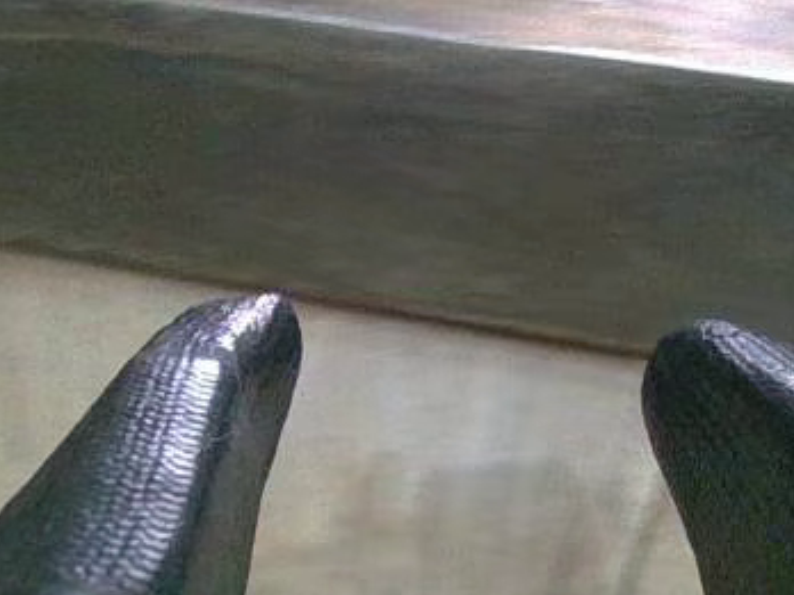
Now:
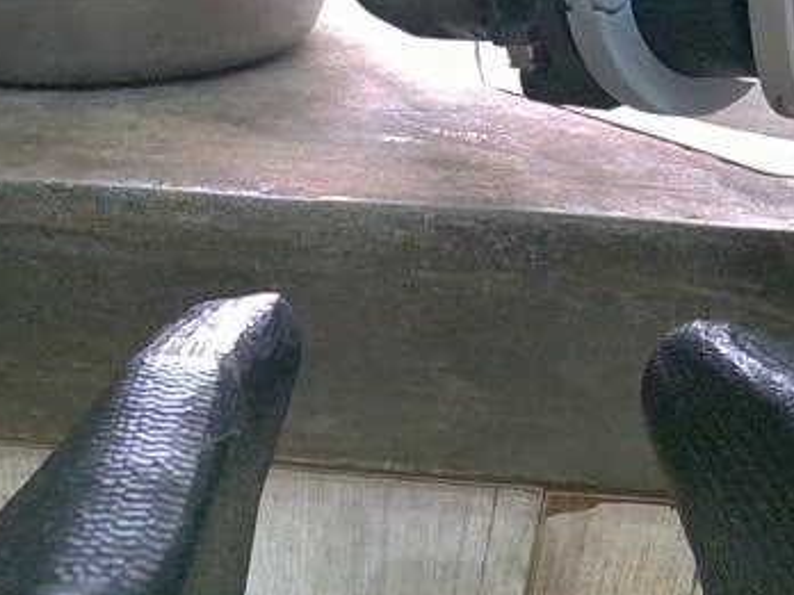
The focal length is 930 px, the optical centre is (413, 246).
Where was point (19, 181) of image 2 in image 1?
[220, 10]
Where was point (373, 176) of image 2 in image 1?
[573, 32]
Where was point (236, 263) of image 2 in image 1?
[423, 109]
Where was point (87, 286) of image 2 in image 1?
[276, 123]
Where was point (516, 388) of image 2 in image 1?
[699, 263]
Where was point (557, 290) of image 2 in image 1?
[760, 162]
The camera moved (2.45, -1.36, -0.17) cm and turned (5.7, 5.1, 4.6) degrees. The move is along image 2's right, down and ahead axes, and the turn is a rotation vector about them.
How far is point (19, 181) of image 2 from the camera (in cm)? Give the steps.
Same point in image 1: (220, 10)
Lens distortion: small
Without the rotation = (220, 10) rotated by (-5.7, -5.1, -4.6) degrees = (122, 121)
Shift in x = 122 - 19 = 103 px
Pixels from centre = 122 - 413 = -291 px
Depth = (focal length * move right - pixels from centre * move ahead) / shift = (930 * 2.45 - (-291) * (-0.17)) / 103 = (2278.5 - 49.47) / 103 = 2229.03 / 103 = 21.6 cm
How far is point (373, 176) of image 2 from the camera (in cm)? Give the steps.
Same point in image 1: (573, 32)
Lens distortion: small
Without the rotation = (573, 32) rotated by (-5.7, -5.1, -4.6) degrees = (473, 121)
Shift in x = 473 - 373 = 100 px
Pixels from centre = 473 - 413 = 60 px
Depth = (focal length * move right - pixels from centre * move ahead) / shift = (930 * 2.45 - 60 * (-0.17)) / 100 = (2278.5 - (-10.2)) / 100 = 2288.7 / 100 = 22.9 cm
